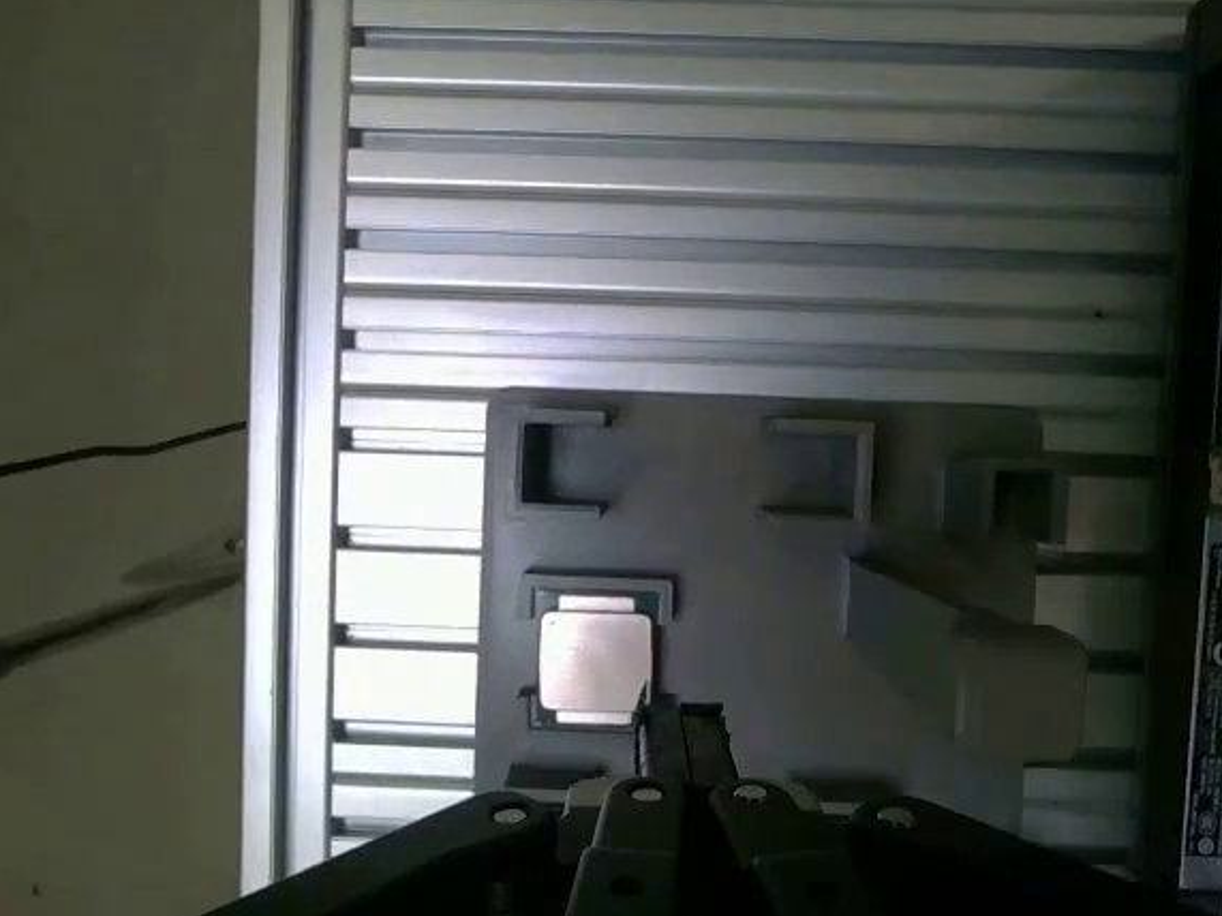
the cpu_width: 4.3 cm
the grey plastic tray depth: 33.1 cm
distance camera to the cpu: 31.8 cm
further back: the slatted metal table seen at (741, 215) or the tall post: The slatted metal table
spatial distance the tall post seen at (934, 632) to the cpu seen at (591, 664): 13.7 cm
